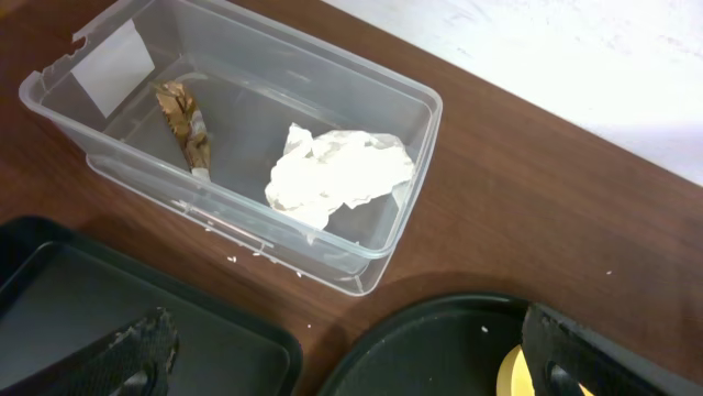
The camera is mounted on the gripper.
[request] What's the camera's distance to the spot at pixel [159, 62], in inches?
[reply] roughly 15.9 in
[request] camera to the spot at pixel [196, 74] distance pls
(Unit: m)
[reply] roughly 0.434 m
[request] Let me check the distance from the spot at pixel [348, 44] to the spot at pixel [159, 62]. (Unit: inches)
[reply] roughly 9.9 in
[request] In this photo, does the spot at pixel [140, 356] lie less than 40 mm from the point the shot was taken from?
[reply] no
